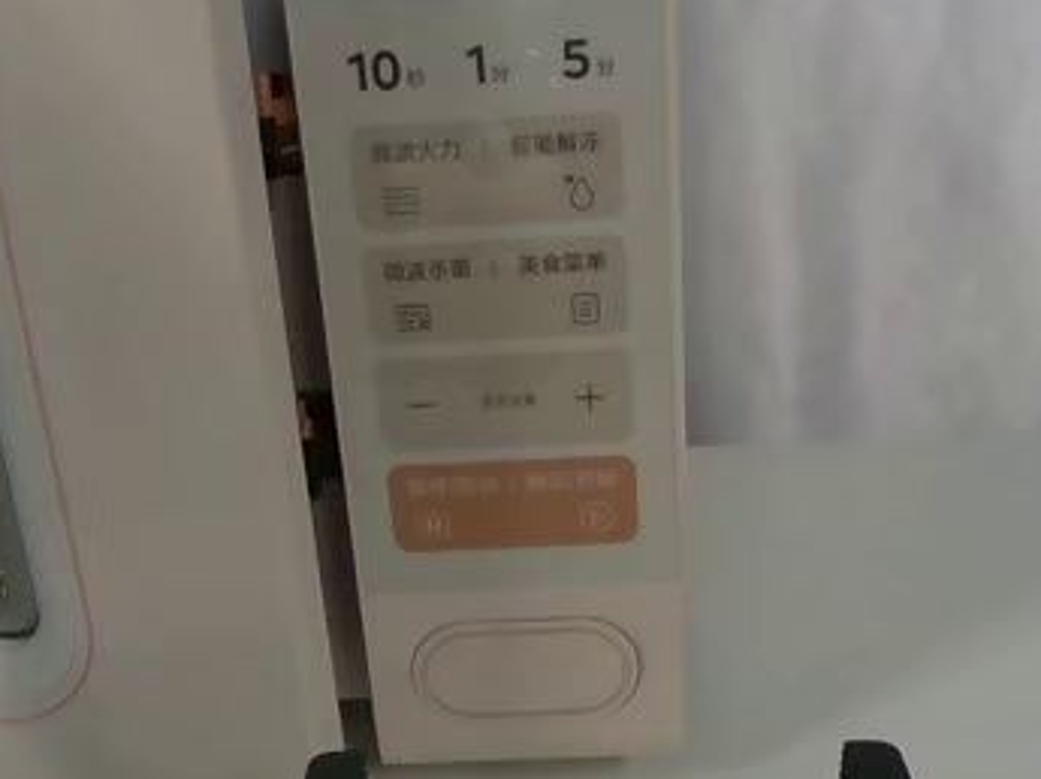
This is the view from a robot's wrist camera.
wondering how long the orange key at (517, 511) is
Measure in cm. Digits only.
5.8
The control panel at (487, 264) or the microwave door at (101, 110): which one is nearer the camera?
microwave door
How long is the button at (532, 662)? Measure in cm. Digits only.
5.7
